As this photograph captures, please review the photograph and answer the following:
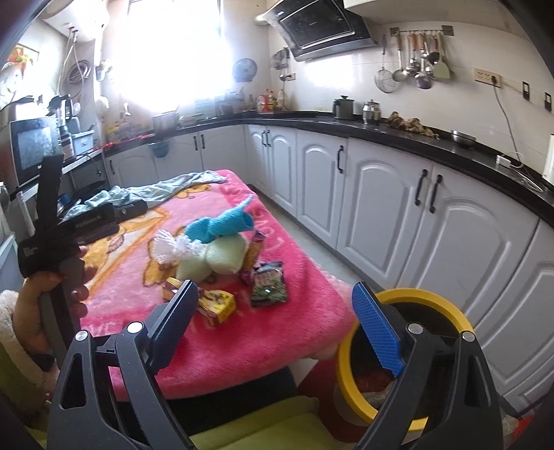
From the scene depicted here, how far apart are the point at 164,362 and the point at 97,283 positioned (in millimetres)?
404

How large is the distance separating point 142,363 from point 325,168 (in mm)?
1049

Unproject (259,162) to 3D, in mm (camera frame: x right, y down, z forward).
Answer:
(-131, -535, 1707)

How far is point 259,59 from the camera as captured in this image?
191.4cm

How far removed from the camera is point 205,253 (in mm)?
323

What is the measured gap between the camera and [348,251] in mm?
1029

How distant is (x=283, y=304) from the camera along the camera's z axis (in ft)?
0.93

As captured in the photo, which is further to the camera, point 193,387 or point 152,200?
point 152,200

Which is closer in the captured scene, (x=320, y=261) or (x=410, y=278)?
(x=410, y=278)

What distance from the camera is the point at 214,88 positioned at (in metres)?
1.89

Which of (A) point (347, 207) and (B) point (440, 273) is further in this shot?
(A) point (347, 207)

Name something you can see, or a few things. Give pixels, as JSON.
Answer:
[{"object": "bin", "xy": [461, 322]}]

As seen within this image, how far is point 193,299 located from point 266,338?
171mm

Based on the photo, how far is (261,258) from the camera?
38.4 centimetres

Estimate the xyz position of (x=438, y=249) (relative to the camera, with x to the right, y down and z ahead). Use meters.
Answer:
(0.549, 0.075, 0.557)

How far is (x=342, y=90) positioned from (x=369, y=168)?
3.265ft

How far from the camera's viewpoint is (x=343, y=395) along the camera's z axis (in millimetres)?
209

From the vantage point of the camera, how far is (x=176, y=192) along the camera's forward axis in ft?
2.23
